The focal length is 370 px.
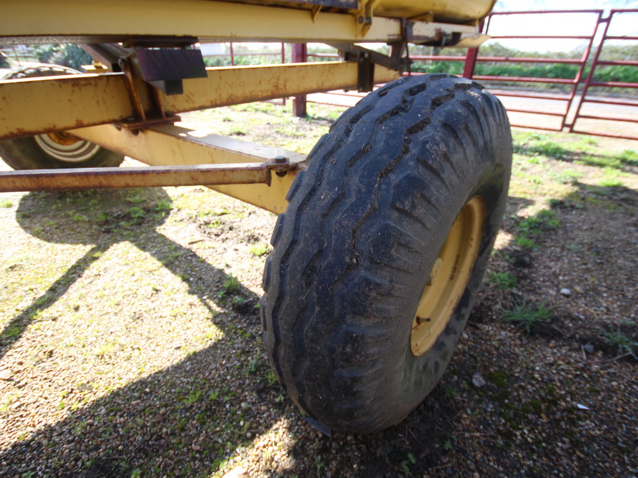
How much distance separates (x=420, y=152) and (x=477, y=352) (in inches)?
55.1

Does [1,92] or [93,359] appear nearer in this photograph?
[1,92]

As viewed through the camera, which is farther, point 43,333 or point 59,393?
point 43,333

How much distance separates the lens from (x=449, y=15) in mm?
2930

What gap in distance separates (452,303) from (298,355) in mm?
1110

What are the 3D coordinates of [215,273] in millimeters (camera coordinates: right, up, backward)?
(-742, -247, -2649)

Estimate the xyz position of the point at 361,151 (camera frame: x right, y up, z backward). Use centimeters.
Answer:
(13, 27, -113)

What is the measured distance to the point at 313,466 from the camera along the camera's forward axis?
1.46 m

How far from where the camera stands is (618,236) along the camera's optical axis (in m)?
3.19

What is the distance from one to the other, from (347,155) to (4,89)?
1.35 metres

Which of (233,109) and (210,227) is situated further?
(233,109)

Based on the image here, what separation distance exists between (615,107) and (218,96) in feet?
47.6

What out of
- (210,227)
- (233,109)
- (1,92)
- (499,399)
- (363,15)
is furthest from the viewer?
(233,109)

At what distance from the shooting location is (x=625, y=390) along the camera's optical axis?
1810mm

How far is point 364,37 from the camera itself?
2245 mm

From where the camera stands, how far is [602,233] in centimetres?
324

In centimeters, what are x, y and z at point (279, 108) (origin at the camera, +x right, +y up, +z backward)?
(-93, 306, -865)

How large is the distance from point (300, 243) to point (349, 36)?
1574mm

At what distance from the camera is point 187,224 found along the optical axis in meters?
3.28

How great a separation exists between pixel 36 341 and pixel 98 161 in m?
2.26

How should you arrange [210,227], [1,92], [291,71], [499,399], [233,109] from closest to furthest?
1. [1,92]
2. [499,399]
3. [291,71]
4. [210,227]
5. [233,109]

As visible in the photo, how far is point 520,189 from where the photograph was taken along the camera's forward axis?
4.21 metres

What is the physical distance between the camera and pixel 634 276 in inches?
104
